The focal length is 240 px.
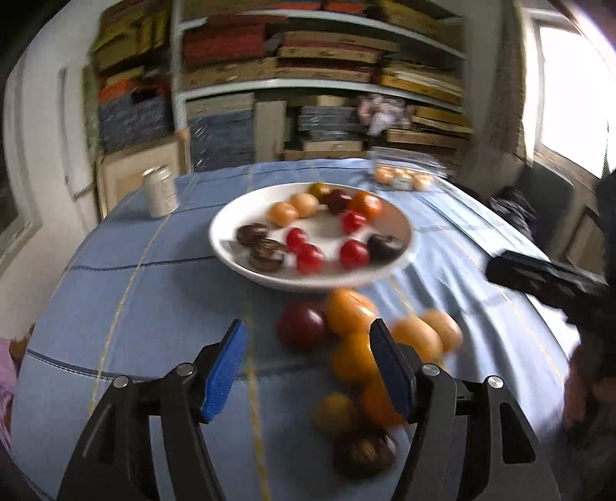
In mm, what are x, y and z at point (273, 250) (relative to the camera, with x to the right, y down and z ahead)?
(-37, -12, 239)

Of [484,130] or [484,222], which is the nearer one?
[484,222]

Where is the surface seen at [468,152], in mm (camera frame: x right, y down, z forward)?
(1157, -801, 1300)

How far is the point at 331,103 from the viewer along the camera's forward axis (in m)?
1.169

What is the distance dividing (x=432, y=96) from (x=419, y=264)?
148.3 cm

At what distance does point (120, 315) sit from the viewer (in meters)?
0.195

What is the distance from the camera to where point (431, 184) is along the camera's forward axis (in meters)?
0.528

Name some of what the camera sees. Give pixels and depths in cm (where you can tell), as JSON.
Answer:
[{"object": "dark red plum", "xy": [302, 326], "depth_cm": 16.8}, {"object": "orange", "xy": [366, 205], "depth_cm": 30.7}, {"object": "white can", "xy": [159, 190], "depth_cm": 34.5}, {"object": "white plate", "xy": [230, 251]}]

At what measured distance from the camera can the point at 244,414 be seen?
5.46 inches

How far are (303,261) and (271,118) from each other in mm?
1251

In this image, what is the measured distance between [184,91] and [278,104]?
55.0 cm

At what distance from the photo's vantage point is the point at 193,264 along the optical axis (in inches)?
10.58

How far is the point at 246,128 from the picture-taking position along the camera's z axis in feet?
3.773

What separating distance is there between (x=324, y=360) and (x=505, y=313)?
220 millimetres

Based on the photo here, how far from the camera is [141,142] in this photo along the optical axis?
1.008 metres

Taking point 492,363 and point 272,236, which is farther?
point 272,236

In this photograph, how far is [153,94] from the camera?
963mm

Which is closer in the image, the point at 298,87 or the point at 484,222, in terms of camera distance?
the point at 484,222
